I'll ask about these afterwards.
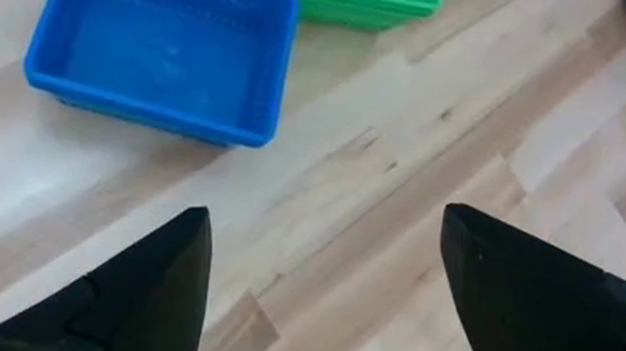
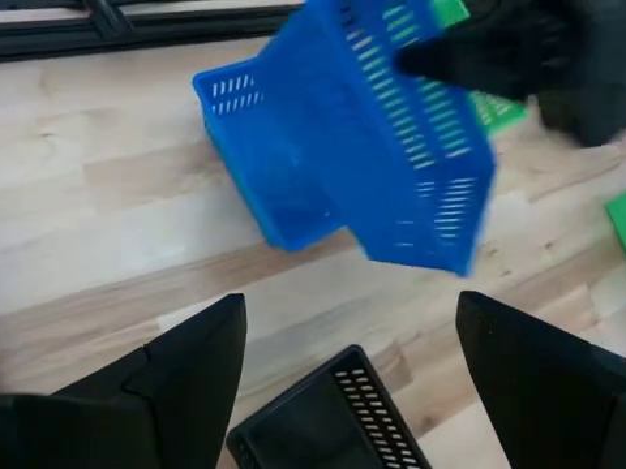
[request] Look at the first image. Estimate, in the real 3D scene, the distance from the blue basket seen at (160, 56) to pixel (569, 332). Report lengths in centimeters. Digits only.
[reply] 36.8
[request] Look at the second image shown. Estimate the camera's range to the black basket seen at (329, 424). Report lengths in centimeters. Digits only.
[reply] 34.1
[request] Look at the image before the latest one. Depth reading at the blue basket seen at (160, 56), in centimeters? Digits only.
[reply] 39.1
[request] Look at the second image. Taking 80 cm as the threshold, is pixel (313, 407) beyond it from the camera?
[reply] no
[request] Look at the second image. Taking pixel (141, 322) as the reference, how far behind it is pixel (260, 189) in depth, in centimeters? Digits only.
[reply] 6.0
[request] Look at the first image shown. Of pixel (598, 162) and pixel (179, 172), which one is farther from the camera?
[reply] pixel (598, 162)
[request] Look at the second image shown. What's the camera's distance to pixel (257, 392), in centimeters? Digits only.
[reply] 32.8
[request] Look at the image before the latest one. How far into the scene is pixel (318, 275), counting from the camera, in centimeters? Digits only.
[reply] 41.9
